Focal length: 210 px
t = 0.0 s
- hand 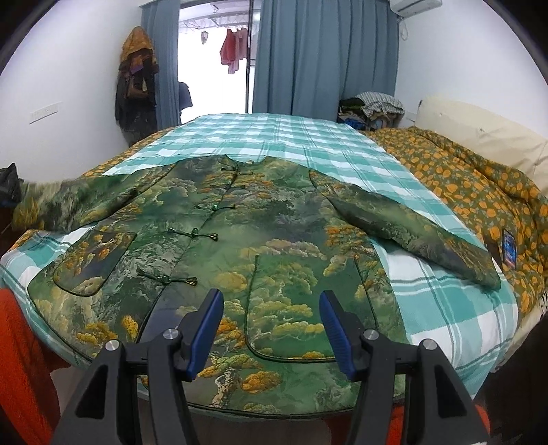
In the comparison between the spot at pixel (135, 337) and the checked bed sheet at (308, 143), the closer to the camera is the spot at pixel (135, 337).
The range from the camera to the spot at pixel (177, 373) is 57 millimetres.
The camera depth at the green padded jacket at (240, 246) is 288 millimetres.
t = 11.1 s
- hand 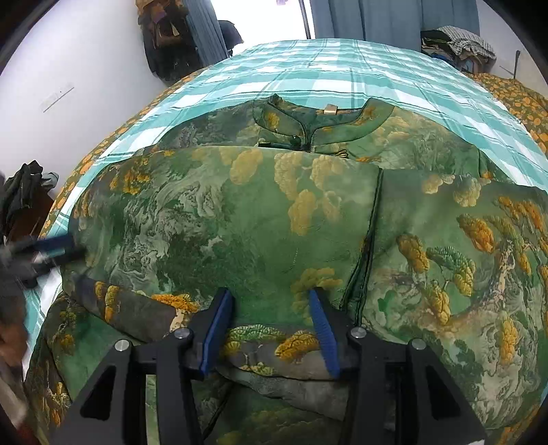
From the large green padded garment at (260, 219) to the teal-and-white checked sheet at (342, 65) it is 612 millimetres.
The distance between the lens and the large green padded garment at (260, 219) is 118 millimetres.
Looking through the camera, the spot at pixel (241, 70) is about 536 millimetres away.
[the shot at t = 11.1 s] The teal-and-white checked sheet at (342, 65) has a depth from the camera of 433 millimetres.
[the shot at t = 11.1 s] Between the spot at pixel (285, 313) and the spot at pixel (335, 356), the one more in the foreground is the spot at pixel (335, 356).
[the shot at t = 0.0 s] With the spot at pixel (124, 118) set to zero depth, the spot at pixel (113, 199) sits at -1377 millimetres.
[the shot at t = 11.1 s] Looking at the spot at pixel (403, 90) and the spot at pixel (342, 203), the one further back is the spot at pixel (403, 90).
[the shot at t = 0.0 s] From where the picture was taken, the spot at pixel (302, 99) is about 2049 millimetres away.
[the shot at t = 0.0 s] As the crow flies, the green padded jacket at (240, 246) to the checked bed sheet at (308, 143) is 822 millimetres.
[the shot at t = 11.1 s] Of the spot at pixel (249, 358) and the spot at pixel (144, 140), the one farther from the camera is the spot at pixel (144, 140).
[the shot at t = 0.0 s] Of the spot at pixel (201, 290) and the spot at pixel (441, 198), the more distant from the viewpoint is the spot at pixel (441, 198).
